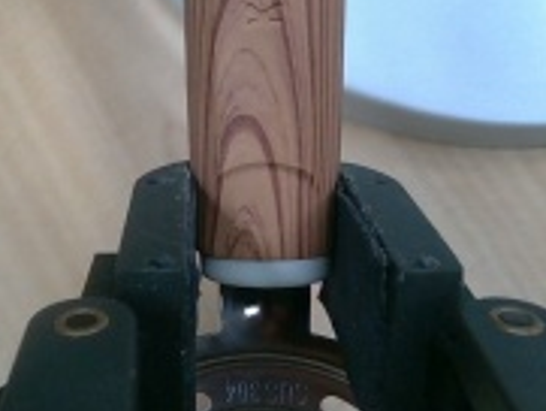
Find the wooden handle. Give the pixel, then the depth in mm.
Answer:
[260,19], 90 mm

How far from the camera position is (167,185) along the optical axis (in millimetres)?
96

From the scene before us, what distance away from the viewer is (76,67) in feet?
0.531

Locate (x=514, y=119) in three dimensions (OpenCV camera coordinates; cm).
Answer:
(5.5, -2.0, 15.4)

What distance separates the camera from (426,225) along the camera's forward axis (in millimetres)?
86

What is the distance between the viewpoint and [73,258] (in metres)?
0.147

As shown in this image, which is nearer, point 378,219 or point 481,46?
point 378,219

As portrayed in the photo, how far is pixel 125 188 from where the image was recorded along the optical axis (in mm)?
153

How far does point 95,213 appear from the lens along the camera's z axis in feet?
0.495

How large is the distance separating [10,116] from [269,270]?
0.309 feet

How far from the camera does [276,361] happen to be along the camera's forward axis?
9.2 cm

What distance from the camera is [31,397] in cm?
5.8

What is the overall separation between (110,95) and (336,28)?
0.272ft

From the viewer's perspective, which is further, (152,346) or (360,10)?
(360,10)

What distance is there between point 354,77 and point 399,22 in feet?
0.063

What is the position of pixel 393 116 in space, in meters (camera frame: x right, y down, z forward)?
(0.028, -0.021, 0.157)

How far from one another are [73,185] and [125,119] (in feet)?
0.068

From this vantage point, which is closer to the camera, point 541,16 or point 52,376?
point 52,376
